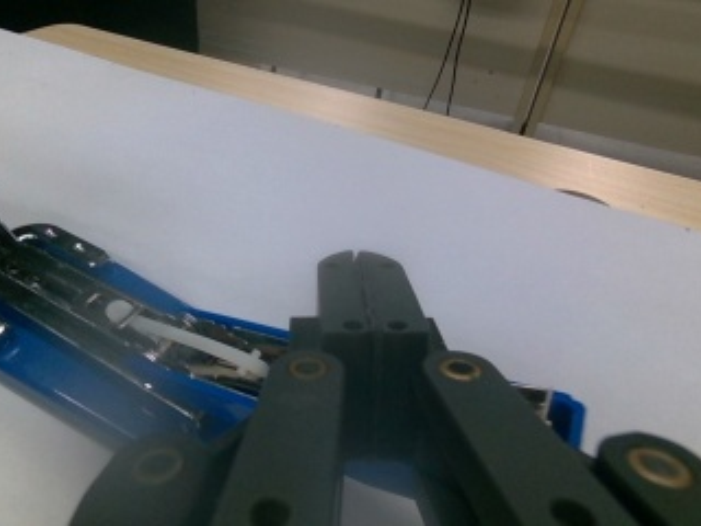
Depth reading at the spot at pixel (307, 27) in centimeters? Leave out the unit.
134.6
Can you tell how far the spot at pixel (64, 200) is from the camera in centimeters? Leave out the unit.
22.9
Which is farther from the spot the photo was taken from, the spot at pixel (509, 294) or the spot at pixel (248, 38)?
spot at pixel (248, 38)
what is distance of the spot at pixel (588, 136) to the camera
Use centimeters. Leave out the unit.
129.2
